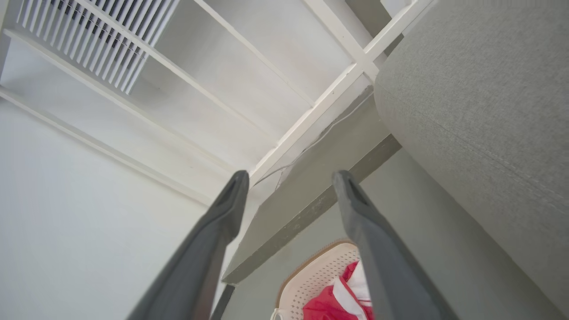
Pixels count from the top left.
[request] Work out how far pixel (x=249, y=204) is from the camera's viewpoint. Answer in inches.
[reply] 41.1
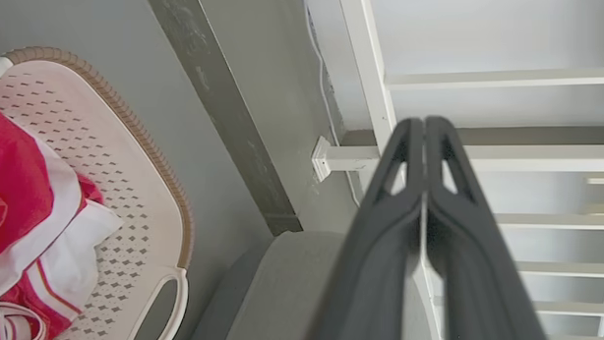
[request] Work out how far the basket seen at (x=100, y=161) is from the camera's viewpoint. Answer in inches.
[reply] 20.8
